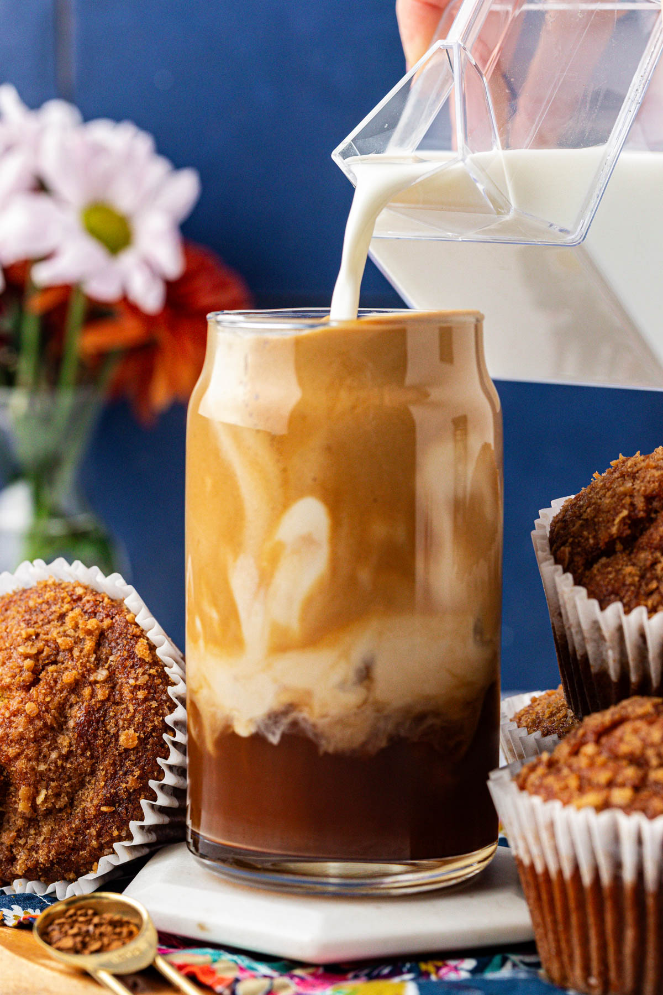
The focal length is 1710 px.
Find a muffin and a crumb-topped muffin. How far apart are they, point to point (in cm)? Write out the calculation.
Muffin: at (534, 723), depth ≈ 48.6 cm
Crumb-topped muffin: at (547, 715), depth ≈ 48.7 cm
Difference in the image plane ≈ 0.4 cm
Depth difference = 48.7 - 48.6 = 0.1 cm
Distance = sqrt(difference in the image plane^2 + depth difference^2) = sqrt(0.4^2 + 0.1^2) = 0.4 cm
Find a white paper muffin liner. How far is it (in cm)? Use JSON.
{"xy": [518, 736], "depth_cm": 47.9}
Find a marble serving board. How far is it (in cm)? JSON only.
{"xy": [330, 915], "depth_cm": 41.8}
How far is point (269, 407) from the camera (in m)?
0.424
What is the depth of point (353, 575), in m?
0.419
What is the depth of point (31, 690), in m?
0.467
